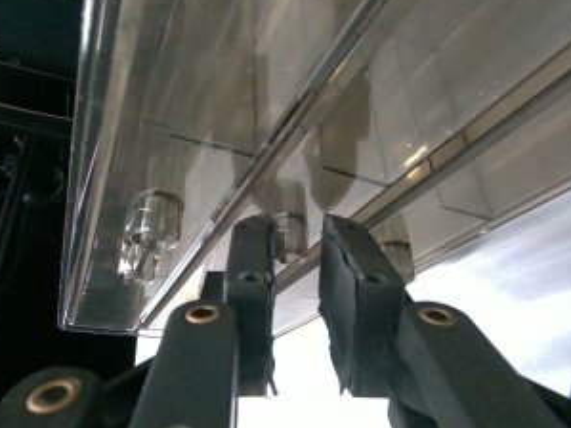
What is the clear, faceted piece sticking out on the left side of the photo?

It is a clear knob.

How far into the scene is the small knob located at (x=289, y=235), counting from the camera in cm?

roughly 8.8 centimetres

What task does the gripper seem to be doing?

Reaching to open a clear drawer

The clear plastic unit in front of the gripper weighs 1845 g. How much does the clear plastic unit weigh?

The clear plastic unit weighs 1845 g.

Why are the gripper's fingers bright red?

The gripper's fingers are not red; they are black.

